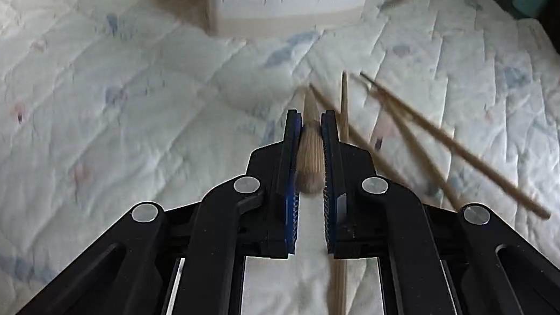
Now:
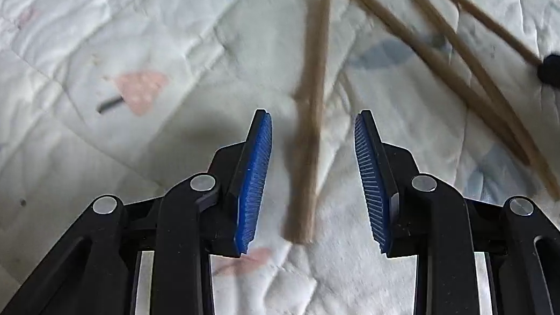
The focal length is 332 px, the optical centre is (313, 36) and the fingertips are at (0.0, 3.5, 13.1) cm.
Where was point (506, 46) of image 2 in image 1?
[489, 181]
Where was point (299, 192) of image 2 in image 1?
out of view
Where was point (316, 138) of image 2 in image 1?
[343, 281]
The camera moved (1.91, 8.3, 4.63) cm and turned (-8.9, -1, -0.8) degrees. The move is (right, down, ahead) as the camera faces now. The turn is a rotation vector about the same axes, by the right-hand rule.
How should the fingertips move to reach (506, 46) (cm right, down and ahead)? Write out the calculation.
Same point in image 1: (489, 181)
Lens distortion: too large to triangulate
Depth ≈ 20.6 cm
Right of the camera ≈ 13.7 cm
Down from the camera ≈ 0.7 cm
From the fingertips = (right, down, depth) - fingertips = (13.7, 0.7, 20.6) - (0.0, 3.5, 13.1) = (13.7, -2.8, 7.5) cm
Is that point where the fingertips would close? no
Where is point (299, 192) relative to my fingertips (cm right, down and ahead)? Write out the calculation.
Same point in image 1: out of view, so can't triangulate
Depth ≈ 12.4 cm
Right of the camera ≈ -0.6 cm
Down from the camera ≈ 6.3 cm
From the fingertips = (right, down, depth) - fingertips = (-0.6, 6.3, 12.4) - (0.0, 3.5, 13.1) = (-0.6, 2.8, -0.7) cm
Is that point where the fingertips would close? no
